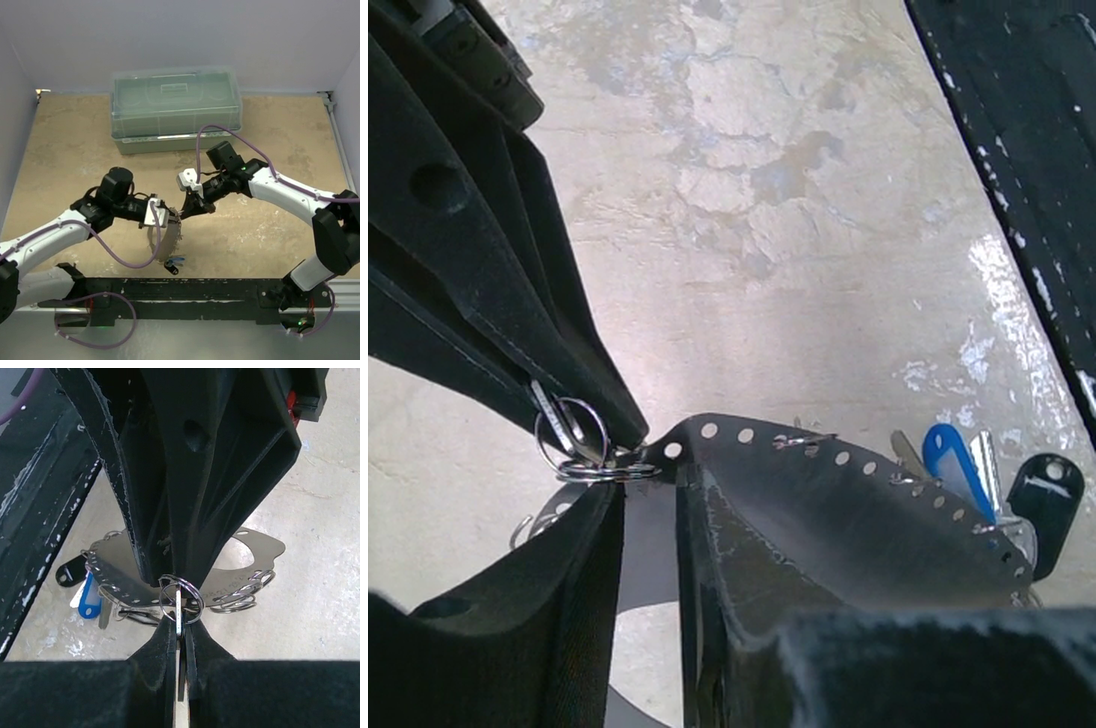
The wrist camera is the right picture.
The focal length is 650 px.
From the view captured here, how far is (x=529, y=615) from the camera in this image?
0.07 m

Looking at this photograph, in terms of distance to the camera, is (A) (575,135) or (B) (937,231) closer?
(B) (937,231)

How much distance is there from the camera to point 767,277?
0.30m

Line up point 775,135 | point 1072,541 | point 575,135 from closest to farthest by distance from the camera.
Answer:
point 1072,541 → point 775,135 → point 575,135

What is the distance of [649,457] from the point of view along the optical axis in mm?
149

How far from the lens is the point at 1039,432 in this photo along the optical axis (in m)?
0.25

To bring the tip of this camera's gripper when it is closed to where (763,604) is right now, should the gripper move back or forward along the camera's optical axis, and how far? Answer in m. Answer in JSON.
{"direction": "back", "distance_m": 0.070}

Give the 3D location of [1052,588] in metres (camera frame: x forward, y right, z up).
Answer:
(0.234, 0.113, -0.079)

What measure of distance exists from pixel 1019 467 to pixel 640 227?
0.20m

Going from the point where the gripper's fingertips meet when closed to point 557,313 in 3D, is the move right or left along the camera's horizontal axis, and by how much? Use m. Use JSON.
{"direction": "left", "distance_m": 0.020}

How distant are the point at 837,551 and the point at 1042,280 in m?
0.16

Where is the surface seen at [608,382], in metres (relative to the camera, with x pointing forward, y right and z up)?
(0.147, -0.028, -0.004)

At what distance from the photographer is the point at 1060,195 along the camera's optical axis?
279 mm

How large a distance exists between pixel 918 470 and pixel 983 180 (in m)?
0.13

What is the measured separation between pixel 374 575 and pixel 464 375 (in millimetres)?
231

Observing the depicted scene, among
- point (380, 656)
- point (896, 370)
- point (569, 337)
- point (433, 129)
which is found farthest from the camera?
point (896, 370)

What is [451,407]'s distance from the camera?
31.7 cm

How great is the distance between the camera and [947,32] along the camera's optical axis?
321mm

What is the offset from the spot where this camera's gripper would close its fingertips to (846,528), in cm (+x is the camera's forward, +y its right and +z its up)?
(2.8, 4.7, -1.8)

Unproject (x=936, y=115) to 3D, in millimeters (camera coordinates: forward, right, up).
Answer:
(309, 95, 116)

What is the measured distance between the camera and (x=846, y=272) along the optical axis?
0.962ft

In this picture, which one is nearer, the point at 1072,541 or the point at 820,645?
the point at 820,645

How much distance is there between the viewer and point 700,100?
345mm

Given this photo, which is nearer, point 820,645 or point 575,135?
point 820,645

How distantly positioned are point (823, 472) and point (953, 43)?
25.0 centimetres

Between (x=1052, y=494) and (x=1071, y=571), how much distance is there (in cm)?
2.7

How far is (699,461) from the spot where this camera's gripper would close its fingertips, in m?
0.01
